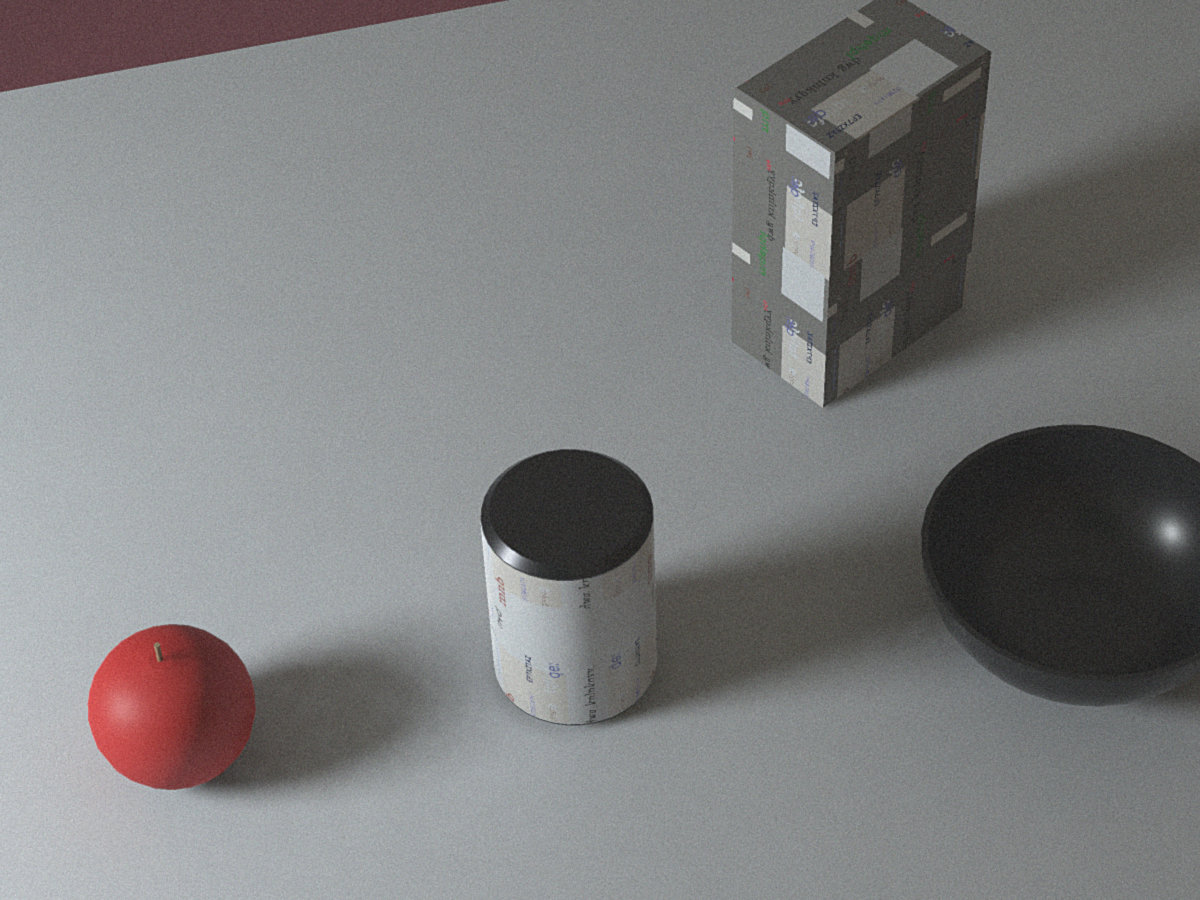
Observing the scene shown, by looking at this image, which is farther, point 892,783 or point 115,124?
point 115,124

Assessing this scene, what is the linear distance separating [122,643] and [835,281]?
372mm

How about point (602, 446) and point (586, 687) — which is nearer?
point (586, 687)

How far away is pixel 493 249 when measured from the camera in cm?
140.4

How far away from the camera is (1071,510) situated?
1246 millimetres

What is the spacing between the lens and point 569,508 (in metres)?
1.135

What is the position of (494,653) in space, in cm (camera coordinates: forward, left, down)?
(119.4, 4.7, 9.1)

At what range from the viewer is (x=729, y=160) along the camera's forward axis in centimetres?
144.6

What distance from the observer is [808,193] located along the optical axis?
122.9 centimetres

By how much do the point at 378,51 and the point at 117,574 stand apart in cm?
39.7

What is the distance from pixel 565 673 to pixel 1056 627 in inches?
9.11

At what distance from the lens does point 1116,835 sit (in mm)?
1146

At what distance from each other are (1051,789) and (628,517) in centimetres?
22.2

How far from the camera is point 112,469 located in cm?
130.7

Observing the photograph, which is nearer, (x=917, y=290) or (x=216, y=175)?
(x=917, y=290)

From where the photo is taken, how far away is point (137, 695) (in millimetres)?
1133

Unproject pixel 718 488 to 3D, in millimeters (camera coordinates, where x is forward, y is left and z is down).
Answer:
(1287, -57, 19)
